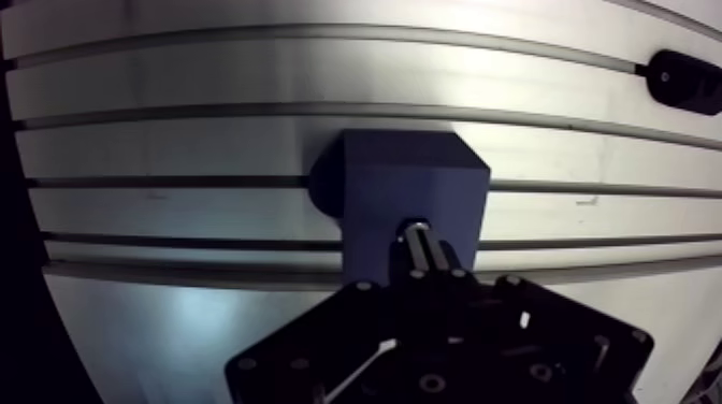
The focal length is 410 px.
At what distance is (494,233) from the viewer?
297 mm

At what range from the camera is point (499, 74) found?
0.25 m

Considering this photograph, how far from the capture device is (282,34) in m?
0.24

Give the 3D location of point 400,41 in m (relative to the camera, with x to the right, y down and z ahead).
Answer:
(0.034, -0.102, 0.239)

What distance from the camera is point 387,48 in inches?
9.41

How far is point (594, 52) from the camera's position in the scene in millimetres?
238

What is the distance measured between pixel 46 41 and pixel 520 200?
36.7 centimetres

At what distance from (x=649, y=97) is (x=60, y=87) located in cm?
44.4

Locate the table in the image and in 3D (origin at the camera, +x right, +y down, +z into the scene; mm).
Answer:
[215,140], at (-86, -44, 261)

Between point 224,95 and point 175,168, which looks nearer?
point 224,95

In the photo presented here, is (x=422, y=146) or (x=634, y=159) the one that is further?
(x=634, y=159)

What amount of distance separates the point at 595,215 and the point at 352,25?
24.0 cm

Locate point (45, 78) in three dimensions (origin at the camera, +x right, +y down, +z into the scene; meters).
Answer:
(-0.219, -0.093, 0.232)

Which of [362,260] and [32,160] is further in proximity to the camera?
[32,160]

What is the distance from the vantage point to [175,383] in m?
0.35

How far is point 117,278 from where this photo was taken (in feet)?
0.97

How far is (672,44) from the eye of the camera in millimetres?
230

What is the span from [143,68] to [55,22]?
8.5 centimetres
